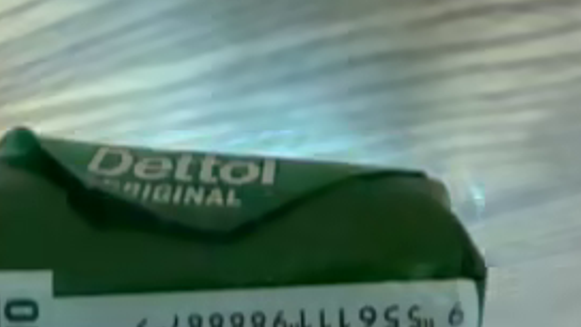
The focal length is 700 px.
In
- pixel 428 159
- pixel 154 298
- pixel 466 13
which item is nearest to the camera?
pixel 154 298

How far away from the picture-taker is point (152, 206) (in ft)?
0.234

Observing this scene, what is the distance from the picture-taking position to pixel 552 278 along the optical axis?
10.08 inches

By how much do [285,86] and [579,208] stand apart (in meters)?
0.106

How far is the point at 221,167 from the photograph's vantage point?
0.079 meters

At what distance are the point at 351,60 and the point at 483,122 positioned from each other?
0.046 metres

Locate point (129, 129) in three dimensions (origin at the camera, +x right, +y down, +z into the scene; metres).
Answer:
(-0.052, -0.011, 0.219)

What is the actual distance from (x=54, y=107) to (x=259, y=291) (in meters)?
0.168

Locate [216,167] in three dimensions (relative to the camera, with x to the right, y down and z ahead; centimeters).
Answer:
(-0.9, 0.0, 7.9)

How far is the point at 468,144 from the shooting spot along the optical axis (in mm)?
225

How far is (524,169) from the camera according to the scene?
230 millimetres

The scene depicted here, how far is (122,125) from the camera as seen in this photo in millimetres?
218

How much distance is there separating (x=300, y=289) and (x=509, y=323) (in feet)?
0.726

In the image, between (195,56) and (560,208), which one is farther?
(560,208)

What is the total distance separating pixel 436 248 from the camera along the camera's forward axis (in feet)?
0.228

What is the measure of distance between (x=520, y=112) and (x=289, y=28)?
0.247ft

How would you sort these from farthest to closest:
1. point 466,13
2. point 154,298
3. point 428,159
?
point 428,159 → point 466,13 → point 154,298

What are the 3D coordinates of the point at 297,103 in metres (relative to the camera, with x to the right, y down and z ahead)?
(0.002, -0.019, 0.215)

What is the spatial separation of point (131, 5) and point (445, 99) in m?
0.098

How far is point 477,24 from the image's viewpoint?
0.202 meters

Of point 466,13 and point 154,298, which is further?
point 466,13

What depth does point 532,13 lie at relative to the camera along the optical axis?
0.201 metres
